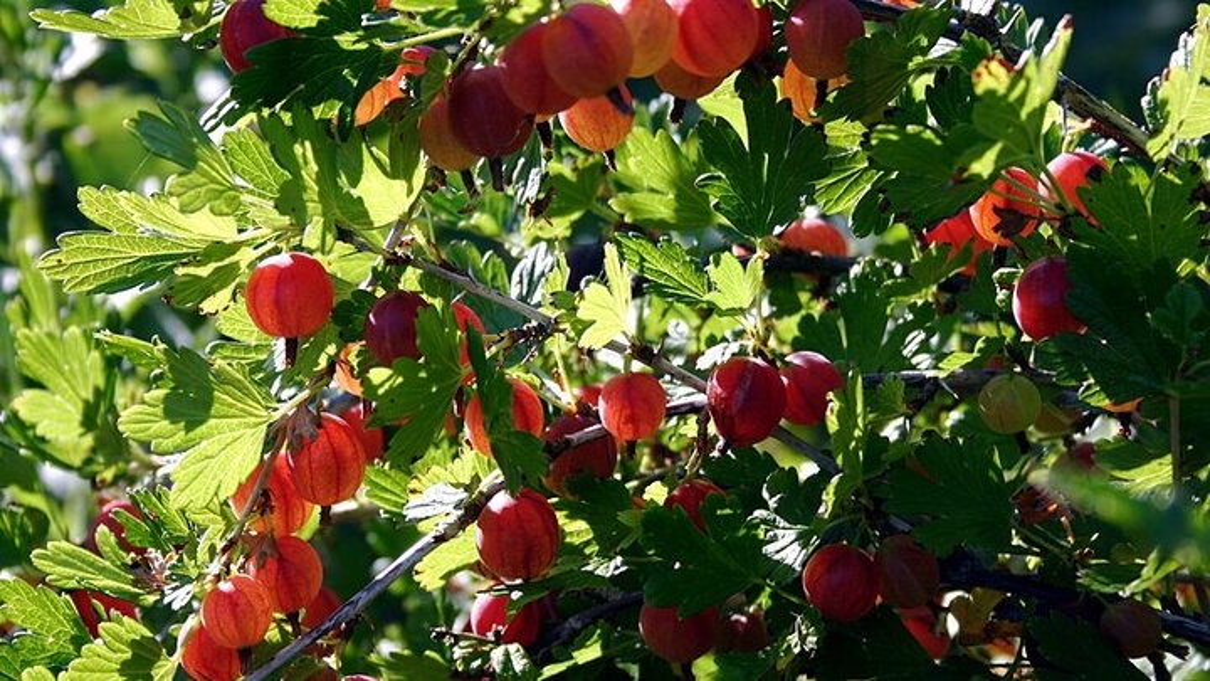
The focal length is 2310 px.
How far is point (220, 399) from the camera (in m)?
0.48
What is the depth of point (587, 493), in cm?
49.7
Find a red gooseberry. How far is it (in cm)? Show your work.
Pixel: (518, 535)
Opposite edges: (515, 579), (521, 490)
Size in pixels = sqrt((521 - 515)^2 + (579 - 490)^2) = 89 px
Physical size: about 1.8 cm
Distance = focal length * physical size / size in pixels = 2310 * 1.8 / 89 = 46.7 cm
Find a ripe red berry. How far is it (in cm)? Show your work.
Pixel: (745, 399)
Opposite edges: (745, 357), (745, 446)
Size in pixels = 446 - 357 = 89 px
Physical size: about 1.9 cm
Distance = focal length * physical size / size in pixels = 2310 * 1.9 / 89 = 49.3 cm
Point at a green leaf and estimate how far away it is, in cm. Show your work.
Pixel: (202, 426)
Opposite edges: (187, 350), (219, 500)
Size in pixels = sqrt((219 - 187)^2 + (500 - 350)^2) = 153 px
Physical size: about 3.2 cm
Distance = focal length * physical size / size in pixels = 2310 * 3.2 / 153 = 48.3 cm
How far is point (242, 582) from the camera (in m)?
0.48
